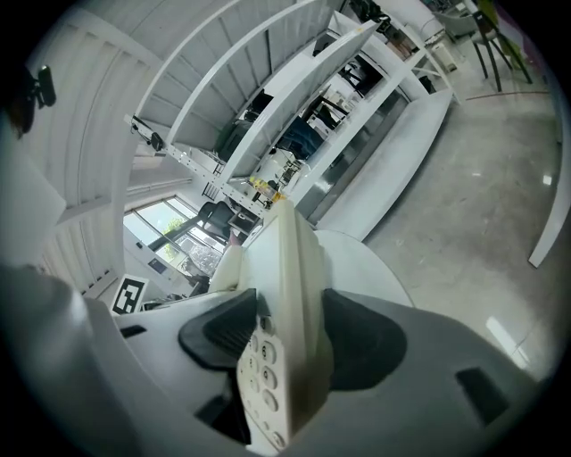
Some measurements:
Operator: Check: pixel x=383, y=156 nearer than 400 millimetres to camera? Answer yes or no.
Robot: no
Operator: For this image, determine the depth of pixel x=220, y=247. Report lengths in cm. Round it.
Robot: 549 centimetres
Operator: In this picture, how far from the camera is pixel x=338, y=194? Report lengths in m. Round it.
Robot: 1.29 metres
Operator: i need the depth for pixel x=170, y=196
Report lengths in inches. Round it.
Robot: 214 inches
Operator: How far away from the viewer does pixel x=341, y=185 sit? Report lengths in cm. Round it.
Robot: 126 centimetres
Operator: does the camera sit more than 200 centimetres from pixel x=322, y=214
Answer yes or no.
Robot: no
